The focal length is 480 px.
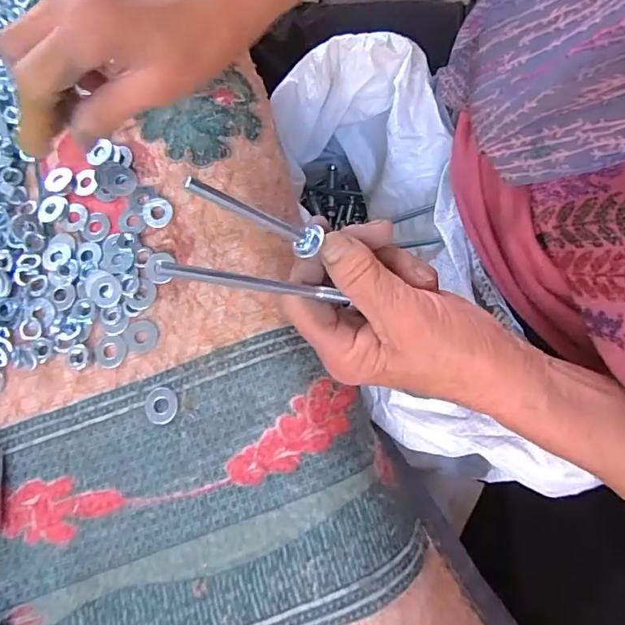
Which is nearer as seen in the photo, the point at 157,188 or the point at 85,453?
the point at 85,453

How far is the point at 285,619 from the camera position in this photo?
239mm

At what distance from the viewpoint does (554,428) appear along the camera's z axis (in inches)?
9.55

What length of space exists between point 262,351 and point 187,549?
10.3cm

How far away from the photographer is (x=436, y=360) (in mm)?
228

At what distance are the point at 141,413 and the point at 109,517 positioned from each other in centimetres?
5.2

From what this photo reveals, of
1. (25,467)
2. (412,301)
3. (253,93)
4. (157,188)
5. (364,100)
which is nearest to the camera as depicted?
(412,301)

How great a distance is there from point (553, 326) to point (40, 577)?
0.32 metres

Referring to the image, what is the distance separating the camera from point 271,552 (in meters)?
0.24

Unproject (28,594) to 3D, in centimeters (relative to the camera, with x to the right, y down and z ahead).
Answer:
(-14.0, 13.6, 24.2)

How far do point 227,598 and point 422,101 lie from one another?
0.35 meters

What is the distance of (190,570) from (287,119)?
34.1cm

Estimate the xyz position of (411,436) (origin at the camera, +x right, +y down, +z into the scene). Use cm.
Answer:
(6.0, 7.5, 31.2)

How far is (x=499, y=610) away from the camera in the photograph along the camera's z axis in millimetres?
300

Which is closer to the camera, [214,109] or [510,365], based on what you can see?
[510,365]

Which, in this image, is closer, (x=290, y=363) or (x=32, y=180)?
(x=290, y=363)

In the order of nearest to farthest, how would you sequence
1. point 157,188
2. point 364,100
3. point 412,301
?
1. point 412,301
2. point 157,188
3. point 364,100

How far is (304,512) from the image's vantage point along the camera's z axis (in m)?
0.25

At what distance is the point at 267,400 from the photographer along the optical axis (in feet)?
0.84

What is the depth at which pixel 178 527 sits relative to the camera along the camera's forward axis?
0.25m

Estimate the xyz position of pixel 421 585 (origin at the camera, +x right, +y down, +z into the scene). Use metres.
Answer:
(0.054, 0.135, 0.261)

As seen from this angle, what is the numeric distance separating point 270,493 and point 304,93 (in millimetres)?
309

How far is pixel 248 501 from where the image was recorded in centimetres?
25.2
